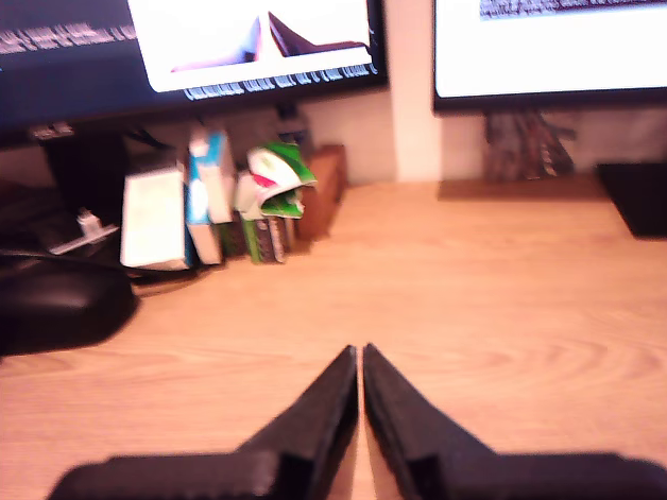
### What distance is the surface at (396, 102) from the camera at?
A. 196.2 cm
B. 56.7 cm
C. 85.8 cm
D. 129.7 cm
B

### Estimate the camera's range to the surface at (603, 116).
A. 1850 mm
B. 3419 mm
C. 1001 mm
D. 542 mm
D

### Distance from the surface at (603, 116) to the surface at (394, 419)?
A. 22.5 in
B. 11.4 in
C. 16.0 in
A

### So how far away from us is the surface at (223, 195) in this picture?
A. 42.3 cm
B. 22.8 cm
A

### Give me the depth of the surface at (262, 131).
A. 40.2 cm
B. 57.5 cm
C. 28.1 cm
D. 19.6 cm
B

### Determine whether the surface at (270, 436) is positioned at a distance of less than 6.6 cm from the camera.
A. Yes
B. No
B

